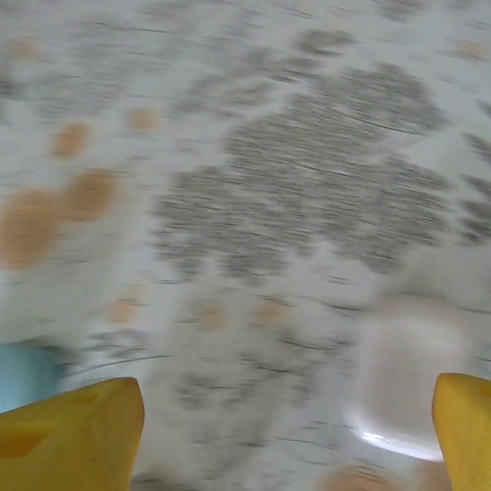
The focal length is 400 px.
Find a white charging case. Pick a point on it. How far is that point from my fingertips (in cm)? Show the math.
Where the fingertips would meet: pixel (288, 397), depth ≈ 9.3 cm
White charging case: pixel (417, 338), depth ≈ 15.0 cm
Forward = object depth − fingertip depth = 15.0 − 9.3 = 5.7 cm
Right of the fingertips ≈ 5.0 cm
Down from the fingertips ≈ -0.1 cm
Distance = √(forward² + right² + down²) = √(5.7² + 5.0² + (-0.1)²) = 7.6 cm
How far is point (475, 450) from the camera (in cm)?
7.6
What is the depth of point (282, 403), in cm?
17.4
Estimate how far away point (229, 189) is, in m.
0.203
